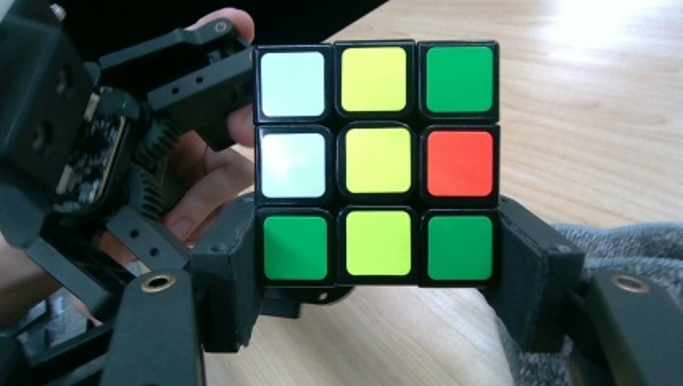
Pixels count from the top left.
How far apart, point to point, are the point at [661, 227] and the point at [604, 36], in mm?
238 mm
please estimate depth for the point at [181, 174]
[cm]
17.3 cm
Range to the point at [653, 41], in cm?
30.4 cm
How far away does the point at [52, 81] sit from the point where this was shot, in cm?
11.5 cm
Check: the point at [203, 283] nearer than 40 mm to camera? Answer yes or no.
no
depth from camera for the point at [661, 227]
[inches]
7.2 in
